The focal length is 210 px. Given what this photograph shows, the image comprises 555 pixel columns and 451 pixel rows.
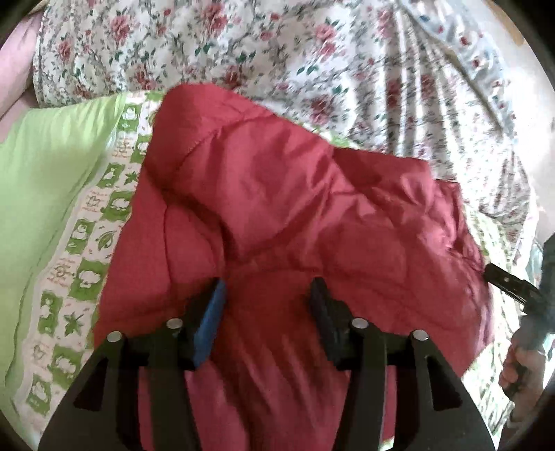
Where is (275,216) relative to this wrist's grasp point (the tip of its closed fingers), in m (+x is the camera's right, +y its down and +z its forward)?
(0.005, -0.041, 0.004)

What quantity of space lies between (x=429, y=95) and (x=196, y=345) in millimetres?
469

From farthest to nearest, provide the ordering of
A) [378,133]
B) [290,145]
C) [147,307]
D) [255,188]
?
[378,133] > [290,145] > [255,188] > [147,307]

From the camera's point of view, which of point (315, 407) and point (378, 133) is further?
point (378, 133)

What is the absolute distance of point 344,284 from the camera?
12.2cm

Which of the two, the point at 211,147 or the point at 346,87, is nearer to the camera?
the point at 211,147

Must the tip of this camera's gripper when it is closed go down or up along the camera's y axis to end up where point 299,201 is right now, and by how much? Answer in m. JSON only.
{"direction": "up", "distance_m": 0.052}

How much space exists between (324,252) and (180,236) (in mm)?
88

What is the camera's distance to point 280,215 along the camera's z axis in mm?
136

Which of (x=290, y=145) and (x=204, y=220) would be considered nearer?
(x=204, y=220)

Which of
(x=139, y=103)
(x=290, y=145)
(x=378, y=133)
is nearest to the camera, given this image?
(x=290, y=145)

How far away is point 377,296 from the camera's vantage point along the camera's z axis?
0.380 feet

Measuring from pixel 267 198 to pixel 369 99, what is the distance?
28.4 cm

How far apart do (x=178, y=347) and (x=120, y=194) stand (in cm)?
23.9

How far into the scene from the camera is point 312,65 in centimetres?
23.0

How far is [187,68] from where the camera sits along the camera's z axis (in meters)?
0.234

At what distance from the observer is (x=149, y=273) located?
99mm

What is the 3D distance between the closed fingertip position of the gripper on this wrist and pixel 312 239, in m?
0.039

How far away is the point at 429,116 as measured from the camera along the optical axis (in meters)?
0.286

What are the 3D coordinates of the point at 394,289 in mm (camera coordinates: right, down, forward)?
(83, 41, 119)

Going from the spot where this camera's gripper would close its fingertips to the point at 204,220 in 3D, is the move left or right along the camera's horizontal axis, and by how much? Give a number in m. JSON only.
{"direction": "left", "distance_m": 0.037}

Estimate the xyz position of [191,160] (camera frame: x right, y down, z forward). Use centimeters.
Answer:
(-4.7, -4.1, 12.3)

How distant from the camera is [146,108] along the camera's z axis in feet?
0.815

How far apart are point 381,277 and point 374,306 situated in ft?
0.071

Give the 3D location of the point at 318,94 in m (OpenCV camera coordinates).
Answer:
(0.075, -0.198, 0.270)

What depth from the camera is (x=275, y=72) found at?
0.240 metres

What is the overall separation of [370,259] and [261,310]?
7.8 centimetres
